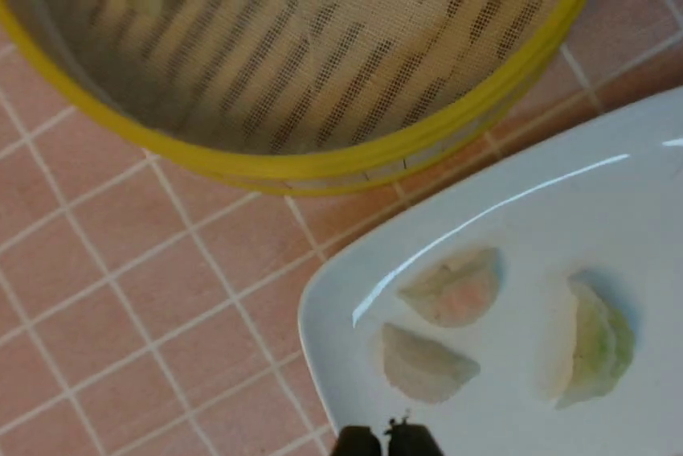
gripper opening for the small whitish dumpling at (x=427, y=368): 2.8 centimetres.
